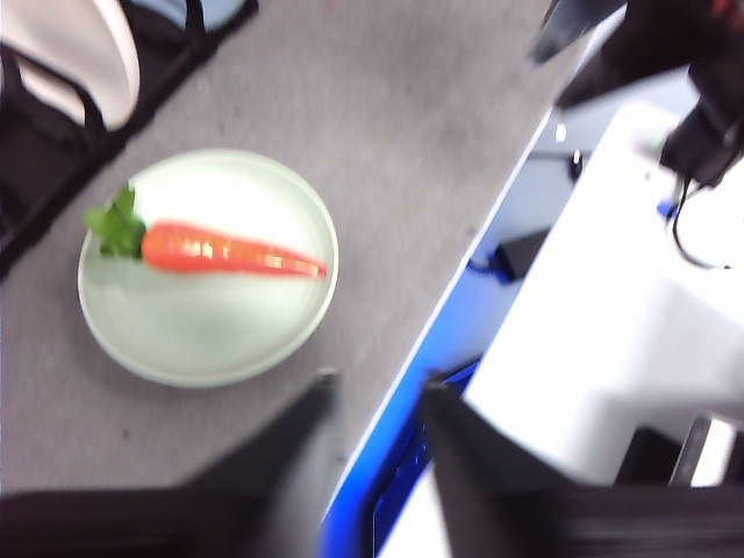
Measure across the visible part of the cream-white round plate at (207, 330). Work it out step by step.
Real size ≈ 19.9 cm
Edge pixels: (208, 150), (208, 386)
Size in pixels = 386 − 150 = 236 px
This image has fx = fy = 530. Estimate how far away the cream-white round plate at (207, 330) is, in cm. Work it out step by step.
Distance from the camera = focal length × real size / size in pixels = 530 × 19.9 / 236 = 44.7 cm
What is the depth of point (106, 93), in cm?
43.0
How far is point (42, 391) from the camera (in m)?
0.403
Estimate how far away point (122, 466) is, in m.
0.386
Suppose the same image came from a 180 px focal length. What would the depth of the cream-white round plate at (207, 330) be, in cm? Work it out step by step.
Distance from the camera = focal length × real size / size in pixels = 180 × 19.9 / 236 = 15.2 cm
